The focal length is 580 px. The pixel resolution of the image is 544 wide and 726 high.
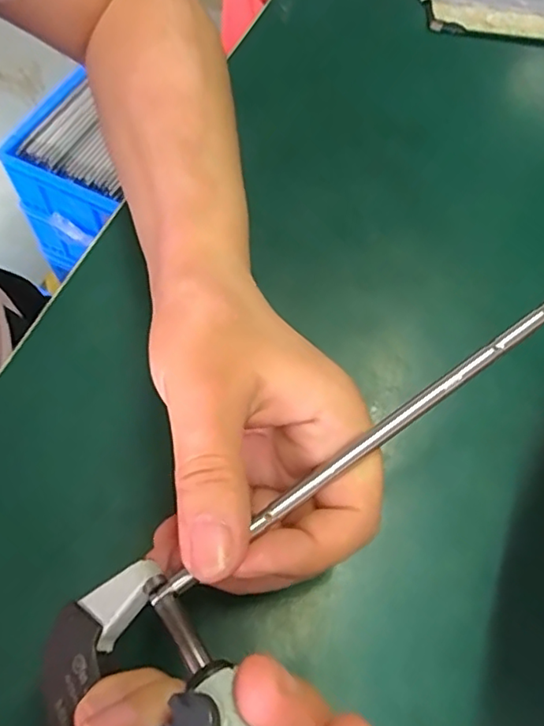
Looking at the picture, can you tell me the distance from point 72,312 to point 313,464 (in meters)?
0.14

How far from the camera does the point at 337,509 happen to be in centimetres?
16.9

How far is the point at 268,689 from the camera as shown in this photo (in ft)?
0.41

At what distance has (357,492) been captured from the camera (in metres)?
0.17

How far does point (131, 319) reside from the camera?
0.858 ft

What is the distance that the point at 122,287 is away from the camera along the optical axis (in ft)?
0.87

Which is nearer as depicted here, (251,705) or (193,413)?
(251,705)

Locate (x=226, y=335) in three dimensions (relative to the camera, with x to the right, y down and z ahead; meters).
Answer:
(-0.014, -0.008, 0.177)

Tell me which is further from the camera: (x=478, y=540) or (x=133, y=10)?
(x=133, y=10)

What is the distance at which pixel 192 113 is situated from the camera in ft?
0.78

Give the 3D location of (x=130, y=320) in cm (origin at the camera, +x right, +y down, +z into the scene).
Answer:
(-6.4, -1.9, 26.1)

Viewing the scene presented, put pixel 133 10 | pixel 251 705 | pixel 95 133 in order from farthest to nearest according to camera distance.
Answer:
pixel 95 133 → pixel 133 10 → pixel 251 705

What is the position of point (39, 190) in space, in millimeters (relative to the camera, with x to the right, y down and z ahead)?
(-351, -260, 886)

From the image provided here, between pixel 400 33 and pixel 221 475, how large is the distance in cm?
34.0

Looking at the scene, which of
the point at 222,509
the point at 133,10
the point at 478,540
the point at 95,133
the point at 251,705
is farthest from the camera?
the point at 95,133

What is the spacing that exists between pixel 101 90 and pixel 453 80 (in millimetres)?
226

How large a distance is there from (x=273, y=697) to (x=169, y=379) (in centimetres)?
8.9

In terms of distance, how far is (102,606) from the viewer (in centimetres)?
16.3

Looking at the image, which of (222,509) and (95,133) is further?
(95,133)

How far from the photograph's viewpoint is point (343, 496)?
0.17 metres

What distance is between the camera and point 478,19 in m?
0.37
